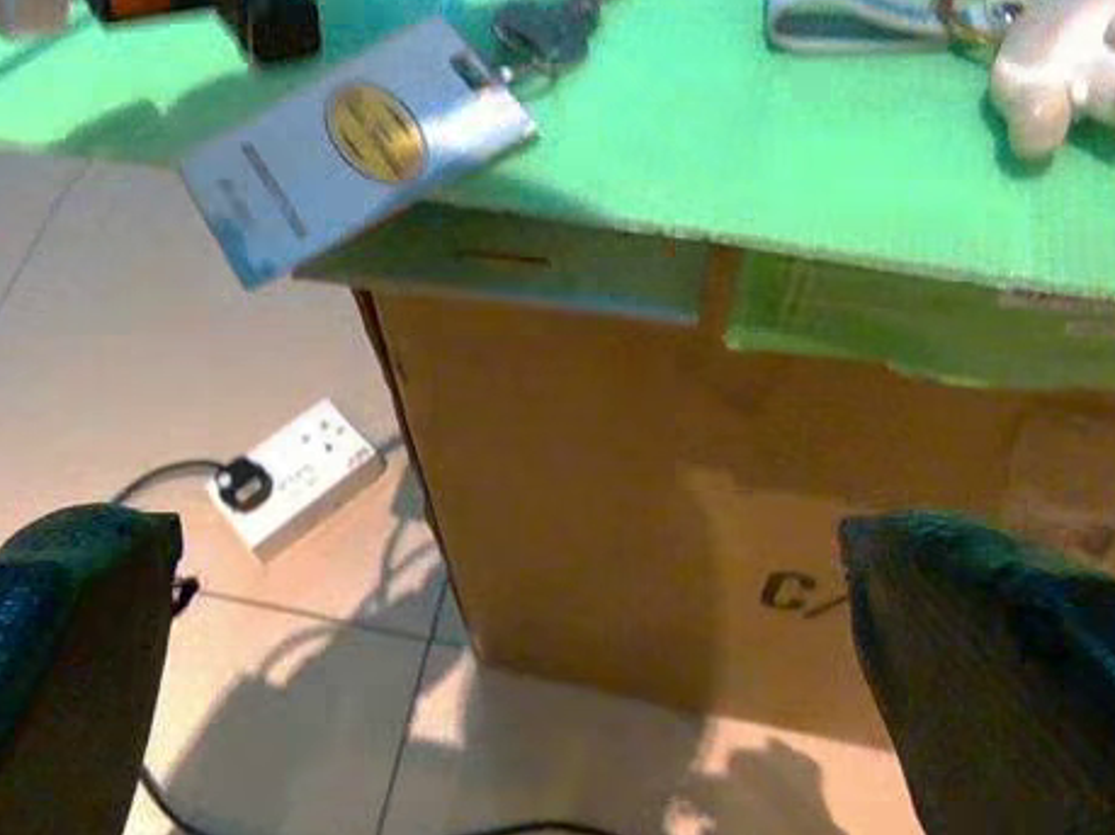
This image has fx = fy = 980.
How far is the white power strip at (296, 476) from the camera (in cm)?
82.6
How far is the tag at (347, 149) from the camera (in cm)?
25.2
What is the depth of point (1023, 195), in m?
0.215
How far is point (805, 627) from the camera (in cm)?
55.2
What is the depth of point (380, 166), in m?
0.243
